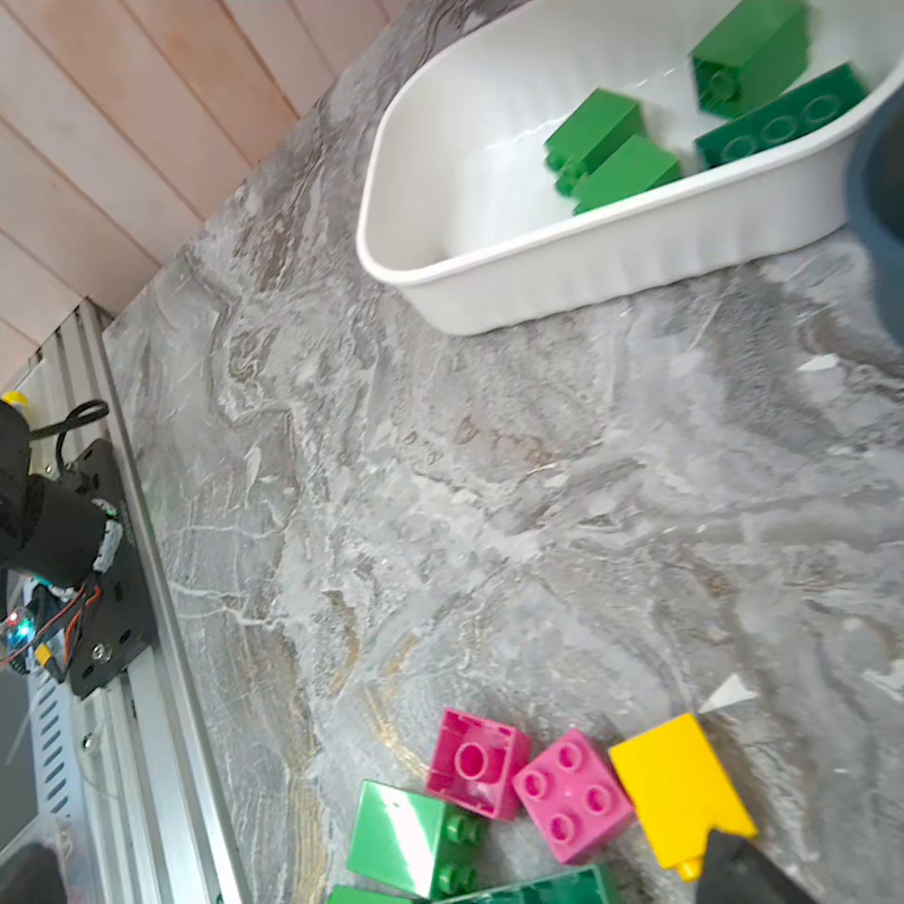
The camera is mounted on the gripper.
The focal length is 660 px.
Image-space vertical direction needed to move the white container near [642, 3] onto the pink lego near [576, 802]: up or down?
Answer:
Down
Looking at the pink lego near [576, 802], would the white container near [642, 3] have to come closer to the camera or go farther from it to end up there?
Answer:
Closer
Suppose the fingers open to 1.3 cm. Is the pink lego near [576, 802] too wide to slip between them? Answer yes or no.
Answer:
Yes
